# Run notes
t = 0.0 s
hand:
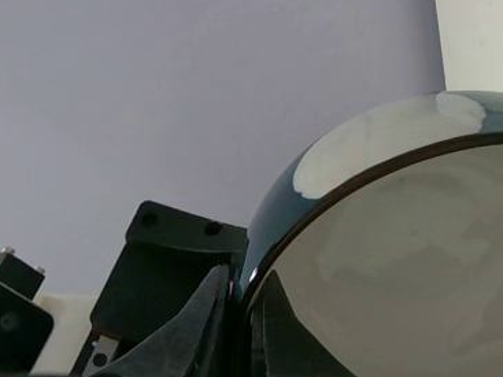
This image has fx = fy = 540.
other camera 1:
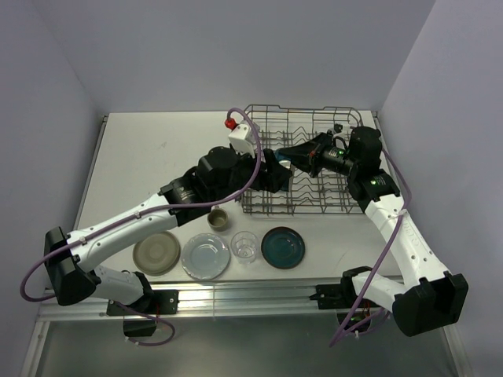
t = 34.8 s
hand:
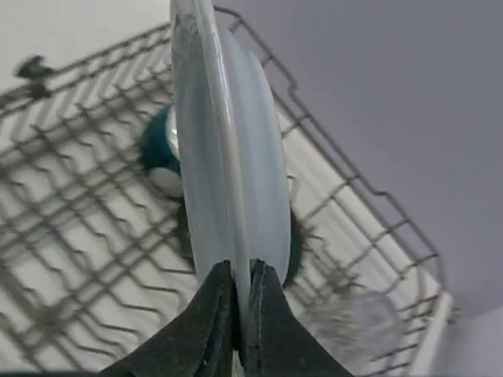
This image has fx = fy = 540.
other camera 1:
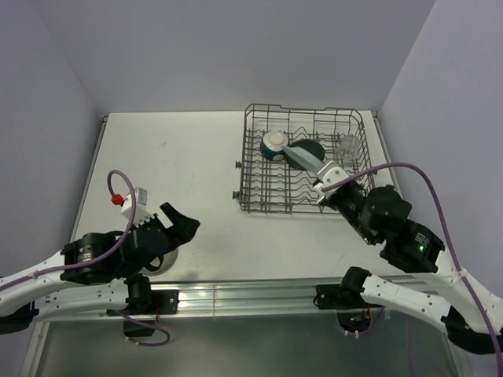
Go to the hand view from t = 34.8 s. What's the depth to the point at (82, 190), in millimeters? 529
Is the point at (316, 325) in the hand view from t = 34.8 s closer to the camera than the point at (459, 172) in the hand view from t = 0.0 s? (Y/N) N.
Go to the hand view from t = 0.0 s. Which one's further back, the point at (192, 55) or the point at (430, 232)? point at (192, 55)
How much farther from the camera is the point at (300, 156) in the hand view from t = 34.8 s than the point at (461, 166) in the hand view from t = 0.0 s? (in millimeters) 582
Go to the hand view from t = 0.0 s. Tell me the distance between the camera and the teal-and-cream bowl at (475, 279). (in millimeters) 174
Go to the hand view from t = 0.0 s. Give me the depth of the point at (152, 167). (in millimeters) 835
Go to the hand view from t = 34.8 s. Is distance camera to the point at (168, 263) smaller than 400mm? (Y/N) N.
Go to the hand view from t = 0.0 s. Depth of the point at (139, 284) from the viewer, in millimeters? 237
